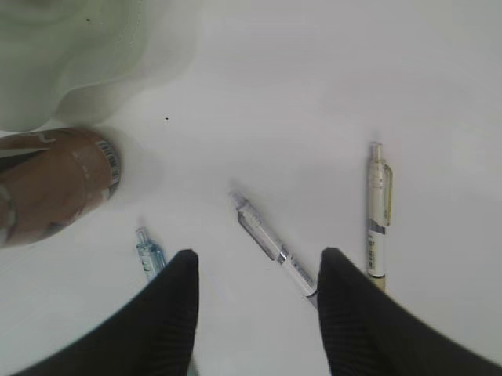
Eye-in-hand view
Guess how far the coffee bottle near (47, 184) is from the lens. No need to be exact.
It's 7 inches away.
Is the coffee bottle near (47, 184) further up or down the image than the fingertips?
The coffee bottle near (47, 184) is further up in the image.
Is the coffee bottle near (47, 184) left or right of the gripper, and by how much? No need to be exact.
Looks like 4 inches to the left.
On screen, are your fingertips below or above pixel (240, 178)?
The fingertips appear below pixel (240, 178) in the image.
